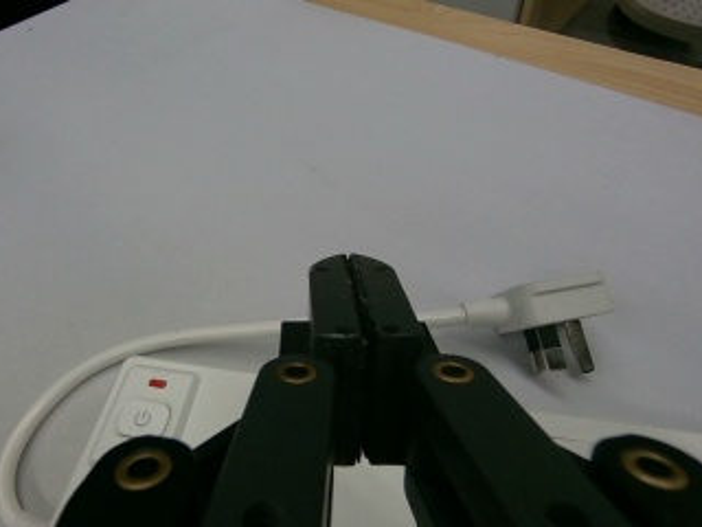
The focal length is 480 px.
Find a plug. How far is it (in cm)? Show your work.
Location: (551, 304)
Opposite edges: (548, 282), (562, 366)
Size in the image = sqrt((562 - 548)^2 + (366 - 282)^2) = 85 px
Physical size: about 3.3 cm
Distance from the camera = focal length * physical size / size in the image = 480 * 3.3 / 85 = 18.6 cm
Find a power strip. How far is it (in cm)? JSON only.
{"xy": [172, 400], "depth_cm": 16.8}
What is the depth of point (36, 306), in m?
0.233
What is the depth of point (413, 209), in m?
0.252
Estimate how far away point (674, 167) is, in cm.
25.7
